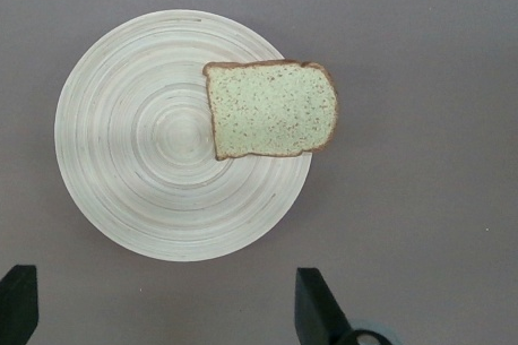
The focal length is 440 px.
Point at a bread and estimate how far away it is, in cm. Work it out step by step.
Position in the image: (274, 108)
Endpoints: (211, 111), (337, 105)
Size in pixels = √((337 - 211)² + (111 - 105)²) = 126 px
True size ≈ 13.8 cm
Distance from the camera = focal length · true size / size in pixels = 440 · 13.8 / 126 = 48.2 cm
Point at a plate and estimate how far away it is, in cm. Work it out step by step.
Position in the image: (143, 173)
Endpoints: (143, 16), (212, 257)
Size in pixels = √((212 - 143)² + (257 - 16)²) = 251 px
True size ≈ 29.5 cm
Distance from the camera = focal length · true size / size in pixels = 440 · 29.5 / 251 = 51.7 cm
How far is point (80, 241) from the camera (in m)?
0.565
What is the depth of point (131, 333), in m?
0.586
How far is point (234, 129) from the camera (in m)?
0.503
